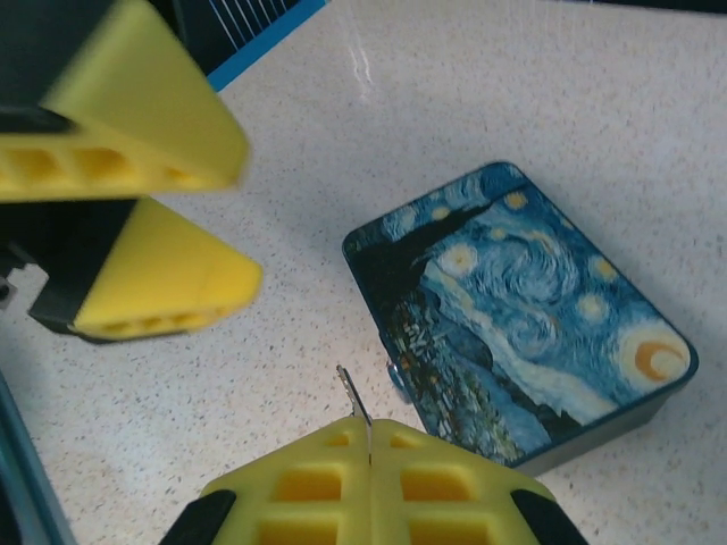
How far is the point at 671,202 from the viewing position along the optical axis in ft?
1.08

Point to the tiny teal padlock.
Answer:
[394, 378]

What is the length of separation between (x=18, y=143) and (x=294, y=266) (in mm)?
324

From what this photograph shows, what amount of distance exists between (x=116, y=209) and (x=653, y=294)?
1.046 ft

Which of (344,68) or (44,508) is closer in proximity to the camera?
(44,508)

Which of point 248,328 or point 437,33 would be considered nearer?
point 248,328

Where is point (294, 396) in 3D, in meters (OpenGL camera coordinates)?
(-0.052, -0.089, -0.331)

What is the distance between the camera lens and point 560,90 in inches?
17.00

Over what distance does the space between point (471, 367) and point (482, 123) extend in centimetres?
29.4

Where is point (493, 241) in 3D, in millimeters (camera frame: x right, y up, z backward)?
(77, 21, -266)

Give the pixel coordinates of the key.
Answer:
(357, 397)

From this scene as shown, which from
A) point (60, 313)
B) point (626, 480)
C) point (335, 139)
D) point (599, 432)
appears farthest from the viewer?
point (335, 139)

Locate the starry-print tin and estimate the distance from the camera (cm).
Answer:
[533,308], 23.6 cm

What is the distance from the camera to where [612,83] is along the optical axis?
416 millimetres

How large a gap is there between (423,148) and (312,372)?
246 millimetres

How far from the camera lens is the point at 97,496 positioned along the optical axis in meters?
0.33

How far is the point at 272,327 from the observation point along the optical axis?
0.37 m

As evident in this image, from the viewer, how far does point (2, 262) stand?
157mm

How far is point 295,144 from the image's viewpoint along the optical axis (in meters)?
0.50

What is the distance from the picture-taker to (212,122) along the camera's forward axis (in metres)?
0.10
